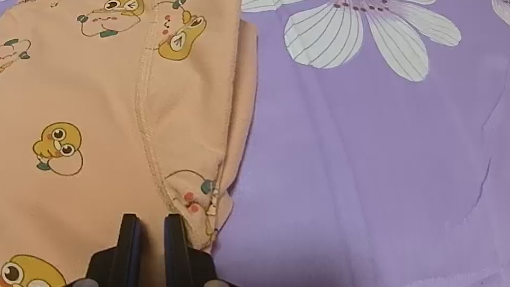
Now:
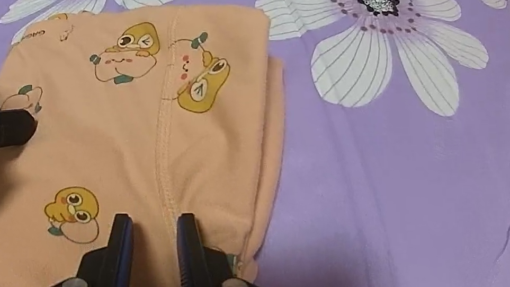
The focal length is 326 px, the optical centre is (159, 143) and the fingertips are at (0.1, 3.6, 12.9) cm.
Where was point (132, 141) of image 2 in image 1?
[115, 83]
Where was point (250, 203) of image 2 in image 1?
[223, 132]
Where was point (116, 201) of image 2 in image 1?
[98, 131]
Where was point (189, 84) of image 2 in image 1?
[169, 37]
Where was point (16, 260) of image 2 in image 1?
[9, 199]
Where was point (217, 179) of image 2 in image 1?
[192, 112]
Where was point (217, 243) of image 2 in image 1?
[192, 171]
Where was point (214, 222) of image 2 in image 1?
[189, 149]
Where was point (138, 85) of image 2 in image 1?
[122, 38]
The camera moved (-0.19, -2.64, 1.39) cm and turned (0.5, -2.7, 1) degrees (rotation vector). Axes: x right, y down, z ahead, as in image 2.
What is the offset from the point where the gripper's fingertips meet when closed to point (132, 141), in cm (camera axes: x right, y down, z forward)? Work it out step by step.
Same point in image 1: (115, 83)
Lens distortion: small
Without the rotation = (115, 83) rotated by (-0.5, 2.7, -1) degrees = (130, 87)
Shift in y = 87 - 141 = -54 px
Pixels from centre = 87 - 143 = -56 px
Depth = (focal length * move down - pixels from centre * move ahead) / shift = (326 * (-2.64) - (-56) * 1.39) / (-54) = (-860.64 - (-77.84)) / (-54) = -782.8 / (-54) = 14.5 cm
Right of the camera = (x - centre x) * depth / focal length = (132 - 159) * 14.5 / 326 = -1.2 cm
Down from the camera = (y - centre y) * depth / focal length = (141 - 143) * 14.5 / 326 = -0.1 cm
From the fingertips = (right, down, depth) - fingertips = (-1.2, -0.1, 14.5) - (0.1, 3.6, 12.9) = (-1.3, -3.7, 1.6) cm
Is that point where the fingertips would close? no
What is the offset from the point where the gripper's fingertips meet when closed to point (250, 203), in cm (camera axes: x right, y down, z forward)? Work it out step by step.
Same point in image 1: (223, 132)
Lens distortion: small
Without the rotation = (223, 132) rotated by (-0.5, 2.7, -1) degrees = (239, 133)
Shift in y = 133 - 203 = -70 px
Pixels from centre = 133 - 143 = -10 px
Depth = (focal length * move down - pixels from centre * move ahead) / shift = (326 * (-2.64) - (-10) * 1.39) / (-70) = (-860.64 - (-13.9)) / (-70) = -846.74 / (-70) = 12.1 cm
Right of the camera = (x - centre x) * depth / focal length = (250 - 159) * 12.1 / 326 = 3.4 cm
Down from the camera = (y - centre y) * depth / focal length = (203 - 143) * 12.1 / 326 = 2.2 cm
From the fingertips = (right, down, depth) - fingertips = (3.4, 2.2, 12.1) - (0.1, 3.6, 12.9) = (3.3, -1.4, -0.8) cm
Is that point where the fingertips would close? maybe
